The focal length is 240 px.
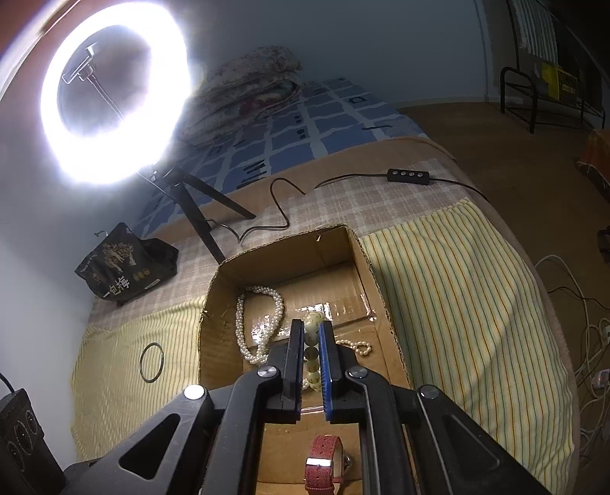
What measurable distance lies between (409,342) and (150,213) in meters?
0.885

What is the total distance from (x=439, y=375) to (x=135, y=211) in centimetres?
105.8

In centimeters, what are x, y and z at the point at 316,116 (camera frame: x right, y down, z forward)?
(3.2, -51.0, 69.1)

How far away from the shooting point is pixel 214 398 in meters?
0.069

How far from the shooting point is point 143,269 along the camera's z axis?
36.7 centimetres

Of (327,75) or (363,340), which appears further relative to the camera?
(327,75)

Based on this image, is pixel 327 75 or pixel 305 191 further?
pixel 327 75

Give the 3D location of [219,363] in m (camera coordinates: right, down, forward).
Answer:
(-0.093, 0.105, 0.221)

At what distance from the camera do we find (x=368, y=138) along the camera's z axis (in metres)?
0.481

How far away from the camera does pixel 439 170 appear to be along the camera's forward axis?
322mm

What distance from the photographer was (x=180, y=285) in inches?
14.83

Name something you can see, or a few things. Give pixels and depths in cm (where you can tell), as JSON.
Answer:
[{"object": "switch", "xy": [408, 176], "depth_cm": 32.8}, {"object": "cream bead bracelet", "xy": [313, 352]}]

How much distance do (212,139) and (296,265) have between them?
0.955 meters

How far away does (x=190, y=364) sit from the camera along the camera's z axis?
0.278 m

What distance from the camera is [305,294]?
0.897ft

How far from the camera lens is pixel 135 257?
0.352 metres

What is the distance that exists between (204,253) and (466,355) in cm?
42.6

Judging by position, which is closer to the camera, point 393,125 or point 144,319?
point 144,319
